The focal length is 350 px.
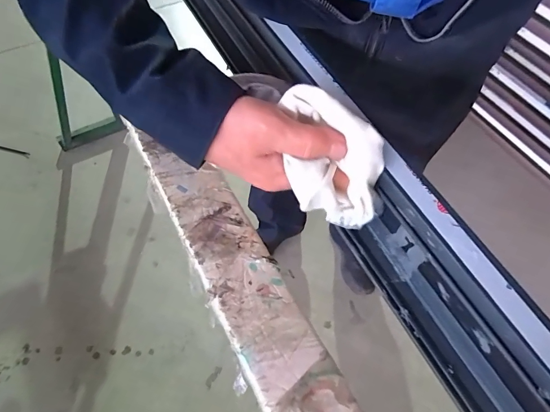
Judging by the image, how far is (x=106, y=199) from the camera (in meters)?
1.220

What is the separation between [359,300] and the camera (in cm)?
111.1

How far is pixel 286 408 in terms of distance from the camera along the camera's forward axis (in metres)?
0.249

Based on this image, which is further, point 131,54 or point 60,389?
point 60,389

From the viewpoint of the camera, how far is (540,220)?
1.540 meters

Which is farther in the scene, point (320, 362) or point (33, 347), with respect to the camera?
point (33, 347)

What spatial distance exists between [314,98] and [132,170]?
3.877 ft

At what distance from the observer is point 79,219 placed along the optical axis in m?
1.162

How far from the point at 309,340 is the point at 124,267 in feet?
3.156

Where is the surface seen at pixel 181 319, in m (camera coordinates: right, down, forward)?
(-0.286, 0.347, 1.031)

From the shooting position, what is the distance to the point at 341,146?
26.2cm

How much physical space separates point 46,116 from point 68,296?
2.991 ft

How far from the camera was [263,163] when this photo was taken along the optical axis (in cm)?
26.1

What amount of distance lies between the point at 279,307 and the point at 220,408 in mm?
807

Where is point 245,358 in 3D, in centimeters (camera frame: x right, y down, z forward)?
(-2.3, 11.6, 26.3)

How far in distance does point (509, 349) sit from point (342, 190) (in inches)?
5.59

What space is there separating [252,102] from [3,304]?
4.064 feet

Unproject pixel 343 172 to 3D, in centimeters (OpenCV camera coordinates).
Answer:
(5.1, -2.6, 27.3)

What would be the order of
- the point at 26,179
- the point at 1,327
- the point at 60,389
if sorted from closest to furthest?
the point at 60,389 → the point at 1,327 → the point at 26,179

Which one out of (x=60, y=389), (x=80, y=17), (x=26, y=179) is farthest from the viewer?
(x=26, y=179)

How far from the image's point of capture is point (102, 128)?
1.347 meters

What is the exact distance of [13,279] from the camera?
43.51 inches

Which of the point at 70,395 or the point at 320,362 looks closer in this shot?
the point at 320,362
